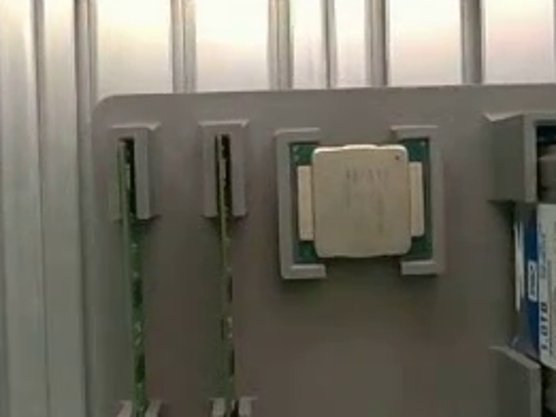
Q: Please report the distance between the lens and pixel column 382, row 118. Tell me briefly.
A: The z-distance from the camera to pixel column 382, row 118 is 34.2 centimetres.
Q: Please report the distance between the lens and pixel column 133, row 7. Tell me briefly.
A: The z-distance from the camera to pixel column 133, row 7 is 34.3 centimetres.
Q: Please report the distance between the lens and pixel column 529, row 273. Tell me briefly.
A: The z-distance from the camera to pixel column 529, row 273 is 32.3 centimetres.
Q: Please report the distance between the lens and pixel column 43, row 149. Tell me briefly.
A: The z-distance from the camera to pixel column 43, row 149 is 34.4 centimetres.
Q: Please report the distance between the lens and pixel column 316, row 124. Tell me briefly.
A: The z-distance from the camera to pixel column 316, row 124 is 34.0 centimetres.
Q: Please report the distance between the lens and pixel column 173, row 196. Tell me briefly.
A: The z-distance from the camera to pixel column 173, row 196 is 33.8 centimetres.
